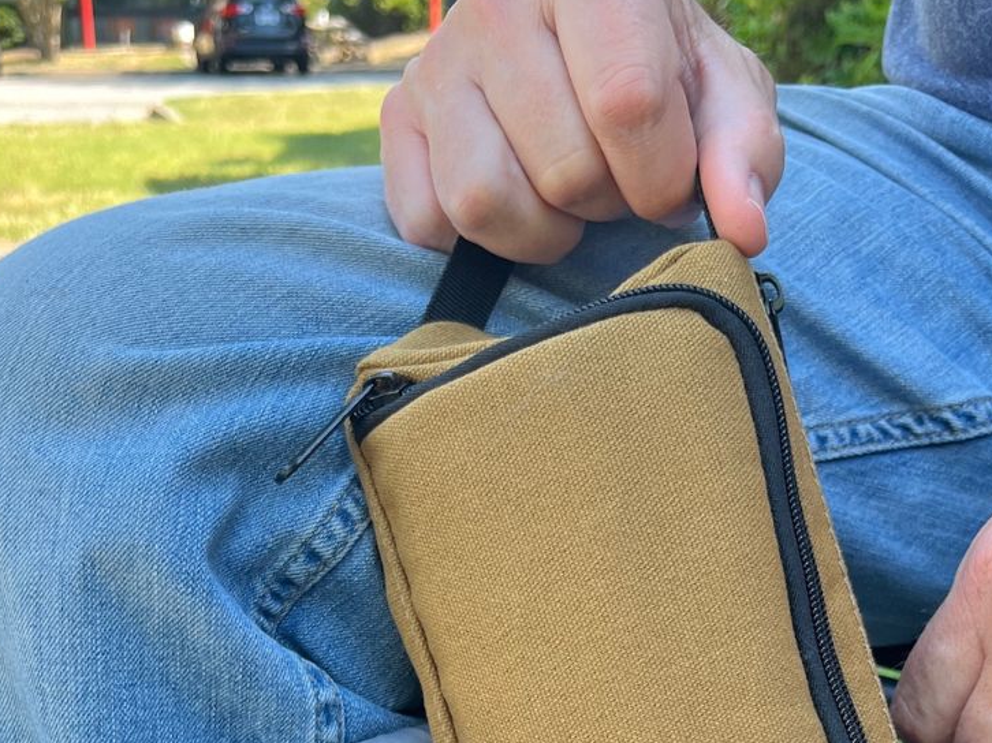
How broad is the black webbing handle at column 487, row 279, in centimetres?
2.0
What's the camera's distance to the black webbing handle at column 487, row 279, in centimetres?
58.4
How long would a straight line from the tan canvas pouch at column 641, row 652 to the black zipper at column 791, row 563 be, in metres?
0.047
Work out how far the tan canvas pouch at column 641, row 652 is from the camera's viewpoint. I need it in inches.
19.7
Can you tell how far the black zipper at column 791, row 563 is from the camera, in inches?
20.5
